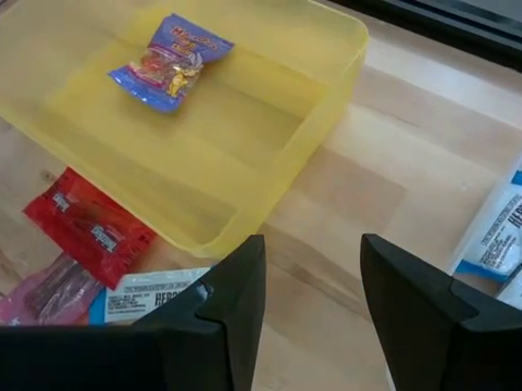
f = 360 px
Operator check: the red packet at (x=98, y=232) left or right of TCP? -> left
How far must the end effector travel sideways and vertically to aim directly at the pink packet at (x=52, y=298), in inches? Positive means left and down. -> 6.7, 3.6
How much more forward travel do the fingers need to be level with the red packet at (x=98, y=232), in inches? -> 4.9
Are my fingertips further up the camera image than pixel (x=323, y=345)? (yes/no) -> Yes.
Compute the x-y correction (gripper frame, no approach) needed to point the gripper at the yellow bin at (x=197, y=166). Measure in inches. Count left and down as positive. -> 3.3, 0.8
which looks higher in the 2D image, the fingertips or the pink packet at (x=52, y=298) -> The fingertips.
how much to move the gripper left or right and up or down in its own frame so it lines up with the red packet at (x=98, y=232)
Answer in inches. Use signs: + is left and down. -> 5.7, 2.2
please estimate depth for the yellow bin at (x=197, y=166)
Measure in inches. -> 10.9
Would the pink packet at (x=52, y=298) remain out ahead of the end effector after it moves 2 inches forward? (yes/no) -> Yes.
